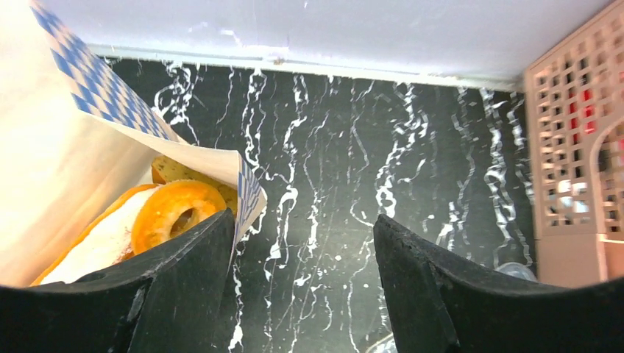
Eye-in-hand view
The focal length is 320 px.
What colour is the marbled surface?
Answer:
Dark grey with white veins
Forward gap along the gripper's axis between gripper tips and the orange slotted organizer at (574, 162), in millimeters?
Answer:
184 mm.
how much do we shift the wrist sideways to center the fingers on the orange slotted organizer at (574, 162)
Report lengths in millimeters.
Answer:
Right by 329 mm.
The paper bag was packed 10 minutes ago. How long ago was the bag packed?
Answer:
The paper bag was packed 10 minutes ago.
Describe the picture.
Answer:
A gripper with two black fingers is above a dark marbled surface, with an open paper bag holding bread-like items on the left and a slotted orange-pink container on the right.
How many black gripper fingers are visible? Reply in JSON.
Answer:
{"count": 2}
